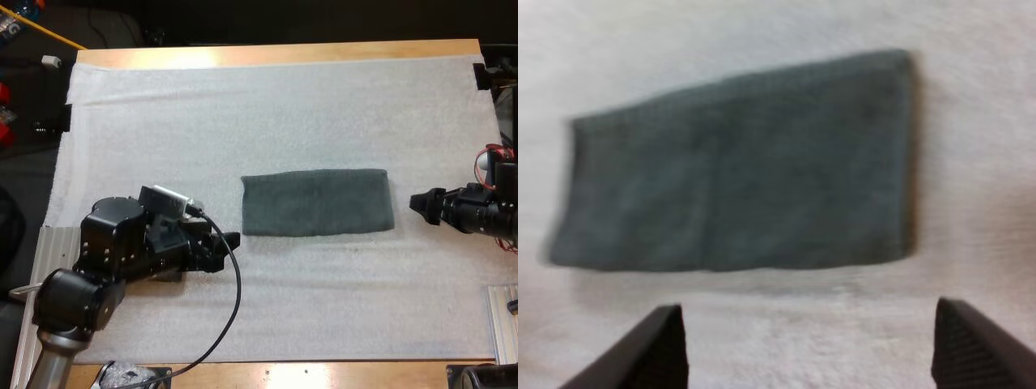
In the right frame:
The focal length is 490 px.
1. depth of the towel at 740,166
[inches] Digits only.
13.4
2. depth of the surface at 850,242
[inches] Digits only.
11.7
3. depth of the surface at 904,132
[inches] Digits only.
11.4
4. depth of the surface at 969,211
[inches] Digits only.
10.4
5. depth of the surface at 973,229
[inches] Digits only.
10.3
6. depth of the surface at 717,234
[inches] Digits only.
13.5
